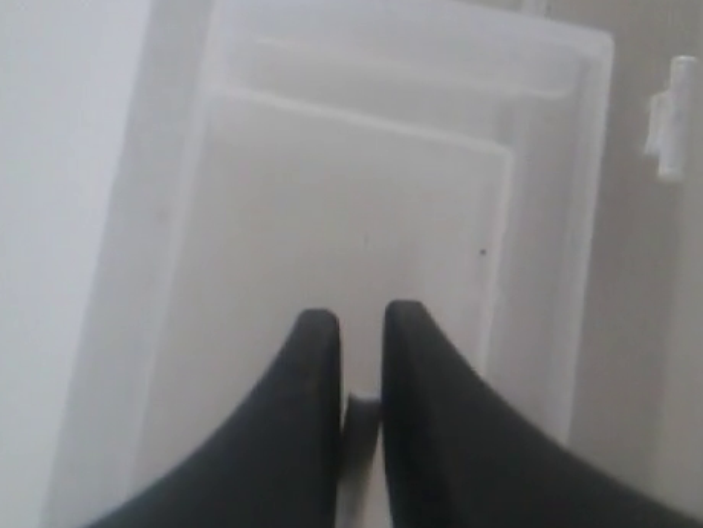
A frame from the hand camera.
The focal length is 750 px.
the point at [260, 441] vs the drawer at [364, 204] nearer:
point at [260, 441]
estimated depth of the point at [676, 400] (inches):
7.8
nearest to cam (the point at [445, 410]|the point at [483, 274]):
point at [445, 410]
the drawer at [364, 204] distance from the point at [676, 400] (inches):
3.7
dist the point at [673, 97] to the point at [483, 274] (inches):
3.0
